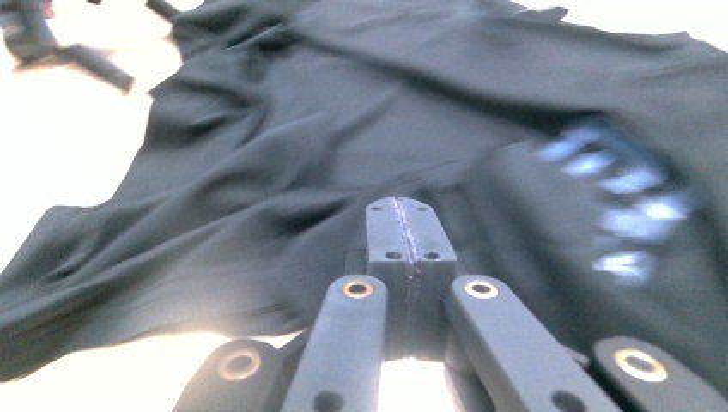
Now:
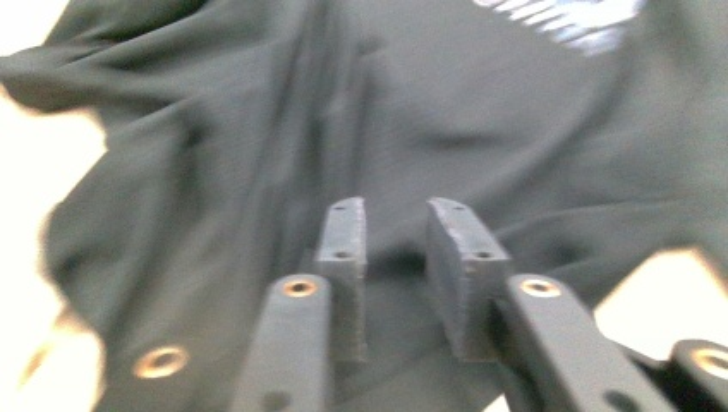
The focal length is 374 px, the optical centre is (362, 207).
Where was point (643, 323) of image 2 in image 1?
out of view
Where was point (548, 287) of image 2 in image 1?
on the gripper
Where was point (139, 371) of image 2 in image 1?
on the gripper
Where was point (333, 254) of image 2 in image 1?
moved
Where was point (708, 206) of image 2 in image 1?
out of view
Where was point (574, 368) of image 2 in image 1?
on the gripper
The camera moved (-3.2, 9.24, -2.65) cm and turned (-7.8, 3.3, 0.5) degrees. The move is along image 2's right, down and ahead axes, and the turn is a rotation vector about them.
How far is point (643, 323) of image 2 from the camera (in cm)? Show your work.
Match in image 1: out of view, so can't triangulate
Depth ≈ 10.7 cm
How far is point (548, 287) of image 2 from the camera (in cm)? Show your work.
Match in image 1: it moves with the camera, so can't triangulate
Depth ≈ 6.8 cm
